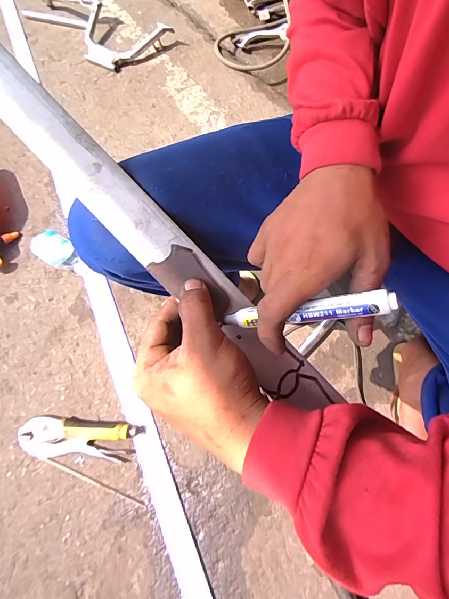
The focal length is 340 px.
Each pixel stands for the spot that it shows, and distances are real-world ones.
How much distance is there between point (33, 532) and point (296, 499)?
2.128 feet

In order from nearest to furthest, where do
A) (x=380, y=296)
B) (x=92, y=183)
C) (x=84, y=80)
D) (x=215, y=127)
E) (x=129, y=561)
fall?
(x=380, y=296)
(x=92, y=183)
(x=129, y=561)
(x=215, y=127)
(x=84, y=80)

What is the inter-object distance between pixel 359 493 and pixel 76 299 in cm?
71.5

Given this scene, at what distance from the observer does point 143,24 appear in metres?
0.961

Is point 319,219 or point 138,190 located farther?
point 138,190

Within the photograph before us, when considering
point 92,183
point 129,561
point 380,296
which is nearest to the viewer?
point 380,296

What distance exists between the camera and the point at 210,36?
3.045ft

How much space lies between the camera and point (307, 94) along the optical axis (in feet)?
0.798

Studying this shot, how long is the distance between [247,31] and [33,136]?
3.312ft

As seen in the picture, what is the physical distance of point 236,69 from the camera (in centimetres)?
86.4

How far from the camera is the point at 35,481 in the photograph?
0.729 meters

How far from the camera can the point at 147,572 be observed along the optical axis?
67.3 centimetres

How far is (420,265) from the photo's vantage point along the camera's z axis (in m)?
0.332

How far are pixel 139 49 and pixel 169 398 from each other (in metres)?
1.063

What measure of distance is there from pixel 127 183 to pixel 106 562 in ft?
2.100

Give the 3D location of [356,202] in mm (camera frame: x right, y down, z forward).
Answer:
(93, -69, 215)

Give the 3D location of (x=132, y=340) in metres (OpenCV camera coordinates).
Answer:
(-0.175, 0.062, 0.759)

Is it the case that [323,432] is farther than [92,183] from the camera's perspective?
No

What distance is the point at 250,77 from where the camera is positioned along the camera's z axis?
86.1 cm

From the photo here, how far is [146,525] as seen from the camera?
27.08 inches

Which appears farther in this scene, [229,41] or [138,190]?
[229,41]

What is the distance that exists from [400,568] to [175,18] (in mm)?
1329

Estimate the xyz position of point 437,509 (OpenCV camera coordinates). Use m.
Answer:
(0.108, 0.099, 0.183)
